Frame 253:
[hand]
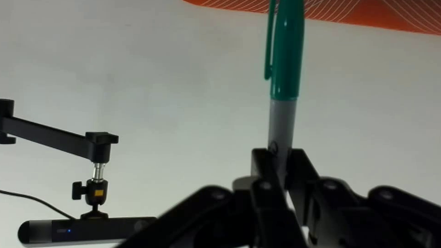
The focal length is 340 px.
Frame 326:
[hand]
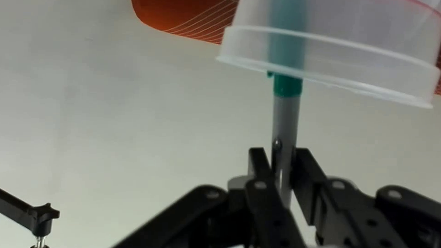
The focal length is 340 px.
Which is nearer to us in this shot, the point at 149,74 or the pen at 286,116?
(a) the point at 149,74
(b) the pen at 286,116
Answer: b
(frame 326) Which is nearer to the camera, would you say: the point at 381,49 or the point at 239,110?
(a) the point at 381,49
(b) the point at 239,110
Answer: a
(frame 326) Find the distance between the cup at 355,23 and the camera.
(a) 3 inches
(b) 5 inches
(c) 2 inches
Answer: b
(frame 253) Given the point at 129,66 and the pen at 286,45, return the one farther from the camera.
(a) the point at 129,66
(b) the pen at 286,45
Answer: a
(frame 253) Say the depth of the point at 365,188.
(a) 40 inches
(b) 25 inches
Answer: a
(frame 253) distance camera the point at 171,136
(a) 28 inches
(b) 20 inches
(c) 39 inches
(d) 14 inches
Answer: c
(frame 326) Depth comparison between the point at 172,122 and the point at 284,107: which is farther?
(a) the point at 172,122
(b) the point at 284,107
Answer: a
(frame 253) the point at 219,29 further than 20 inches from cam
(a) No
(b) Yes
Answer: b
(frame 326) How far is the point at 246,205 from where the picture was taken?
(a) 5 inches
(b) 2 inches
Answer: a
